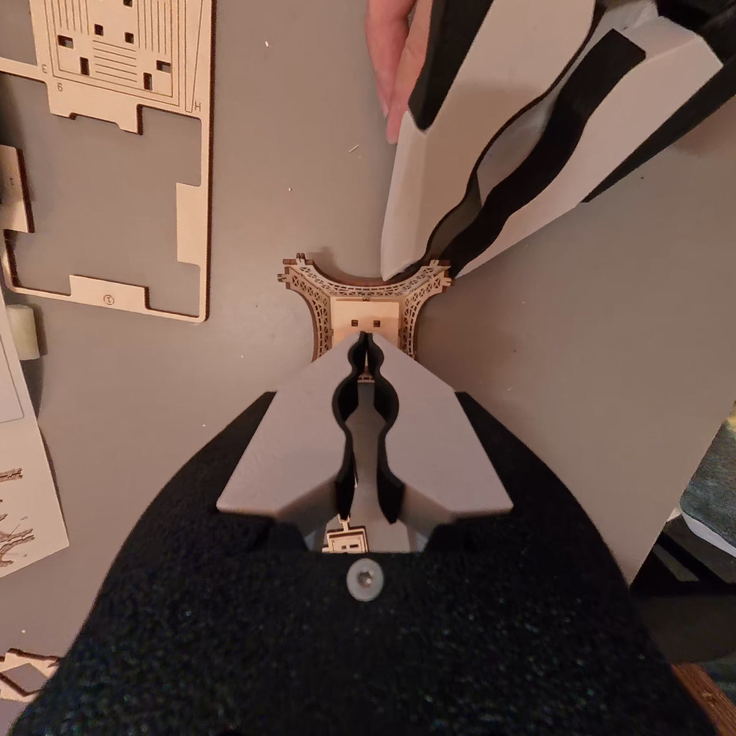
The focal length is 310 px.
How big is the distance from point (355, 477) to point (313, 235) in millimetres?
137

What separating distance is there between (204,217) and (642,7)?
0.16m

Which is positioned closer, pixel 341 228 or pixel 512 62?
pixel 512 62

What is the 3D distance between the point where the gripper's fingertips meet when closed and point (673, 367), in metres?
0.18

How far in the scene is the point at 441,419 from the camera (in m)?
0.09

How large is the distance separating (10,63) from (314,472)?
19.4 cm

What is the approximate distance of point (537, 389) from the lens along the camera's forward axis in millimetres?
178

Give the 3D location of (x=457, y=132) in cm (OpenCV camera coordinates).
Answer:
(2.4, -6.3, 8.2)

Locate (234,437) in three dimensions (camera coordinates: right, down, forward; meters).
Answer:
(-0.035, 0.018, 0.081)

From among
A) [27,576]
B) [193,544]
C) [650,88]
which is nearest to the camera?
[193,544]

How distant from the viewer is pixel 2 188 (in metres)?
0.13

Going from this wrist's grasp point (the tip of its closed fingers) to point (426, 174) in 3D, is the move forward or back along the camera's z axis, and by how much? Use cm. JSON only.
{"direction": "back", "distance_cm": 6.2}

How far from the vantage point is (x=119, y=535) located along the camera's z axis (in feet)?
0.65

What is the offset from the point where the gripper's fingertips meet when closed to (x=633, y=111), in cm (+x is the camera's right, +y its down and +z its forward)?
(7.3, -5.6, -6.8)

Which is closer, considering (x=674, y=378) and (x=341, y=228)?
(x=341, y=228)

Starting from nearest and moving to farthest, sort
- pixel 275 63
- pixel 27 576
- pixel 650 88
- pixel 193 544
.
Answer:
pixel 193 544, pixel 650 88, pixel 275 63, pixel 27 576

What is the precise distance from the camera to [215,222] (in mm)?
143

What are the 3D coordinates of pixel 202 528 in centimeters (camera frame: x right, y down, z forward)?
(-3.3, 3.2, 6.1)

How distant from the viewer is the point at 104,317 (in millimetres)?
154

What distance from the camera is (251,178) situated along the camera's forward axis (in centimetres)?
13.8

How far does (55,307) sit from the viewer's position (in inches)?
5.97

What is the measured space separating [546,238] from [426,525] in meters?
0.15

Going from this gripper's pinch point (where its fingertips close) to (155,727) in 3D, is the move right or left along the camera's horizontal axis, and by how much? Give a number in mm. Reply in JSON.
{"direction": "left", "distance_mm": 25}

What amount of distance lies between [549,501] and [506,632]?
0.099 feet

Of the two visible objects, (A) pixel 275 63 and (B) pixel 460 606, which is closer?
(B) pixel 460 606

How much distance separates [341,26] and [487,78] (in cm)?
9.2

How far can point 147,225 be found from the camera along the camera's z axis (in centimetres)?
14.2
